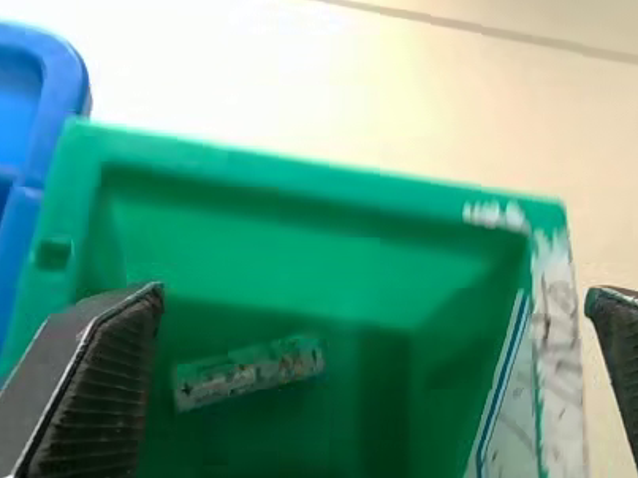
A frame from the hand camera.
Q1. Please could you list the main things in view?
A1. Green bin, small oblong object, blue container, gripper fingers, pale surface.

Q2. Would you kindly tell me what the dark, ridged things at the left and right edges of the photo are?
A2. They appear to be the fingers of the gripper.

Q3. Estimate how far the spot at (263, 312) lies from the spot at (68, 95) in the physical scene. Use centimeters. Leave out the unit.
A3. 8.2

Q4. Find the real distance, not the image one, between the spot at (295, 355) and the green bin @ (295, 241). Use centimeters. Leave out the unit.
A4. 4.7

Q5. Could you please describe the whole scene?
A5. A green plastic bin with a worn, whitish right edge fills most of the view, with a small object with a worn, patchy surface lying inside it. Part of a blue plastic container shows at the left, and a pale cream surface lies behind. Dark ridged gripper fingers reach in from the left and right edges.

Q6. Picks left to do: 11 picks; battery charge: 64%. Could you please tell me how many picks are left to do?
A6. There are 11 picks left to do.

